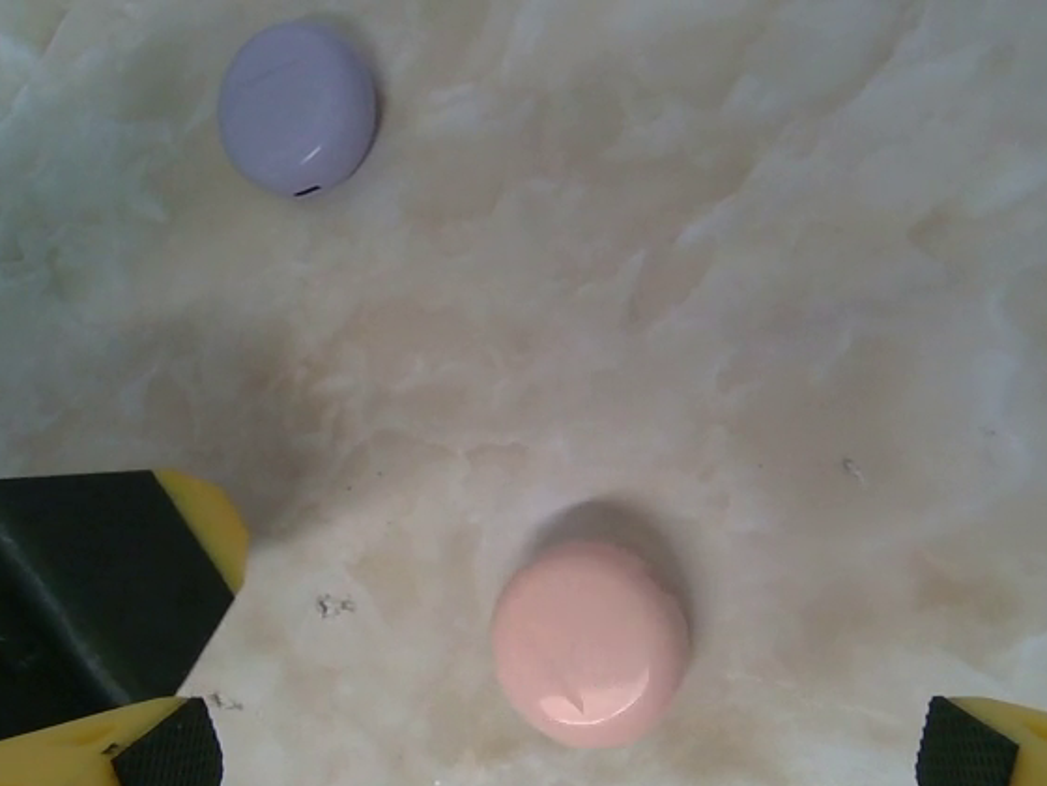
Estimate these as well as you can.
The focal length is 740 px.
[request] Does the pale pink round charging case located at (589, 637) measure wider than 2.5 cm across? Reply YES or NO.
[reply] YES
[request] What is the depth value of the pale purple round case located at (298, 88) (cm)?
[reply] approx. 20.4 cm
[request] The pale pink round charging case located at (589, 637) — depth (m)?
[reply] approx. 0.175 m
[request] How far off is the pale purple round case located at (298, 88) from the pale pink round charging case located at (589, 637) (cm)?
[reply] approx. 16.9 cm
